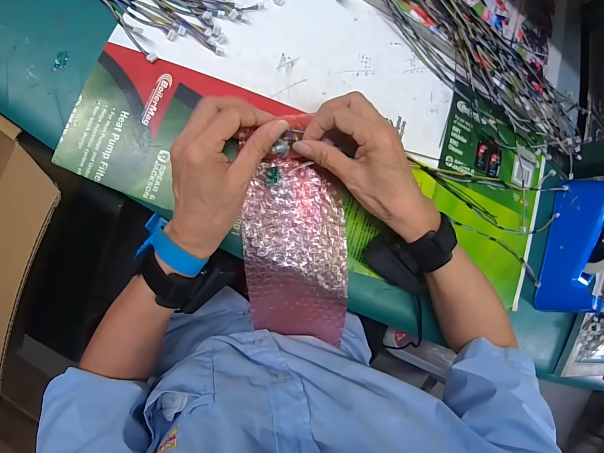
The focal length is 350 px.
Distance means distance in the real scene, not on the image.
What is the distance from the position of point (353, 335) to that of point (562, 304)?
322 millimetres

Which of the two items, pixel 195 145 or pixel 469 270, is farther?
pixel 469 270

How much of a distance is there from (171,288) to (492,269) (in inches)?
15.03

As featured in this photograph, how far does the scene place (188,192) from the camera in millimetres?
253

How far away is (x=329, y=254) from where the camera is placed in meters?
0.335

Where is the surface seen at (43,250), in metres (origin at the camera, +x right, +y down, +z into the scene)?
(-0.475, 0.059, 0.505)

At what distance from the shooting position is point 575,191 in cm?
39.4

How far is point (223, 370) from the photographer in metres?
0.279

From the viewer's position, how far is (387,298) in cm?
36.8

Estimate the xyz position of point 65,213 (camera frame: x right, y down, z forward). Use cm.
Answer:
(-42.2, -1.1, 51.0)

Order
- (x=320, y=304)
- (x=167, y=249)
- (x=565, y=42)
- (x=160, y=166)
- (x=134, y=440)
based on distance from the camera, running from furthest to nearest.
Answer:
(x=565, y=42)
(x=320, y=304)
(x=160, y=166)
(x=167, y=249)
(x=134, y=440)

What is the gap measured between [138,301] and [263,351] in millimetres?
128

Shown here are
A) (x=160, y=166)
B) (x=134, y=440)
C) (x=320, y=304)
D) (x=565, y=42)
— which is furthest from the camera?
(x=565, y=42)

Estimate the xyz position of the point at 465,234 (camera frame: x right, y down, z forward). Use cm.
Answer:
(19.9, 1.4, 38.8)

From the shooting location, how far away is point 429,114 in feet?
1.213

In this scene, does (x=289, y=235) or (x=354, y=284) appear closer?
(x=289, y=235)

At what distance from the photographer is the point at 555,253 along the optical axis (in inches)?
16.15

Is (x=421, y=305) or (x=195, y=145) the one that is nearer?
(x=195, y=145)

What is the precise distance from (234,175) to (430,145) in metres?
0.232

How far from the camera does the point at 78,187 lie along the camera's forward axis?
0.514m

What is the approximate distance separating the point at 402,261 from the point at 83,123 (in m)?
0.339

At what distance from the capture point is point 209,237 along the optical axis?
0.268 meters

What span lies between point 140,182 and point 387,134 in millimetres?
225
